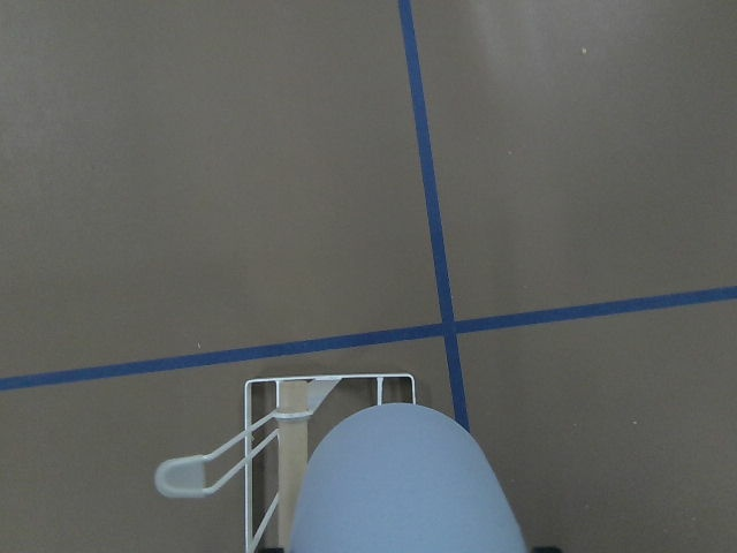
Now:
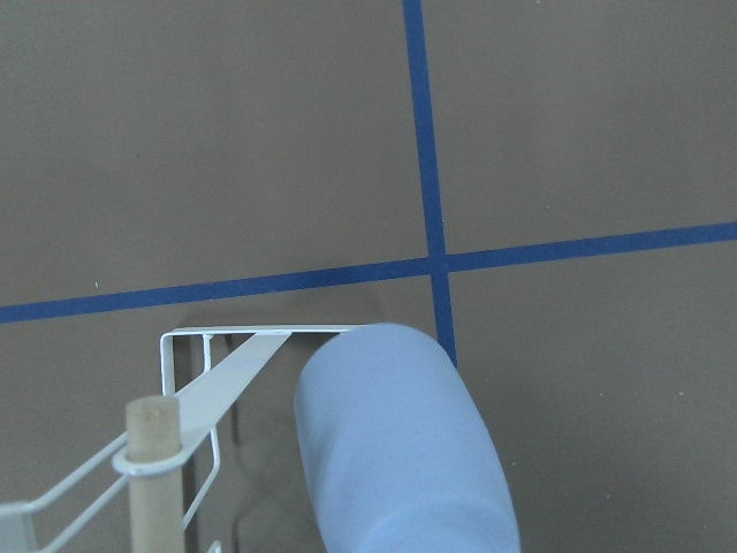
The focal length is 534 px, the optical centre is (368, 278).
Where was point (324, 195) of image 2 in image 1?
[366, 279]
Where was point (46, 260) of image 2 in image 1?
[162, 328]
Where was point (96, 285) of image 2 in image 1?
[198, 345]
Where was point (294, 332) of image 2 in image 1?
[343, 378]
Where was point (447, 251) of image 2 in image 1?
[455, 319]
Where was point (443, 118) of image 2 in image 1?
[449, 226]
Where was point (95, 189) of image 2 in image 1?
[202, 276]
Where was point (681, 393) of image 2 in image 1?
[634, 423]
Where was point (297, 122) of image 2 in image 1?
[347, 230]
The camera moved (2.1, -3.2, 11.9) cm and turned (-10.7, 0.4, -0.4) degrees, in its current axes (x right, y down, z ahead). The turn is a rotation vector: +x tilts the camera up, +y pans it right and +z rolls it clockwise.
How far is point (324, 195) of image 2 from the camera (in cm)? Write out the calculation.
Match in image 1: (366, 279)
Lens distortion: small
Corrected for the turn = (366, 279) rotated by (10.7, -0.4, 0.4) degrees = (363, 178)
Disparity in x = 363 - 324 = 39 px
Pixels from centre = 363 - 368 = -5 px
Depth = (focal length * move right - pixels from centre * move ahead) / disparity = (534 * 2.1 - (-5) * 11.9) / 39 = (1121.4 - (-59.5)) / 39 = 1180.9 / 39 = 30.3 cm
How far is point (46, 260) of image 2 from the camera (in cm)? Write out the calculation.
Match in image 1: (162, 328)
Lens distortion: small
Corrected for the turn = (162, 328) rotated by (10.7, -0.4, 0.4) degrees = (158, 227)
Disparity in x = 158 - 46 = 112 px
Pixels from centre = 158 - 368 = -210 px
Depth = (focal length * move right - pixels from centre * move ahead) / disparity = (534 * 2.1 - (-210) * 11.9) / 112 = (1121.4 - (-2499)) / 112 = 3620.4 / 112 = 32.3 cm
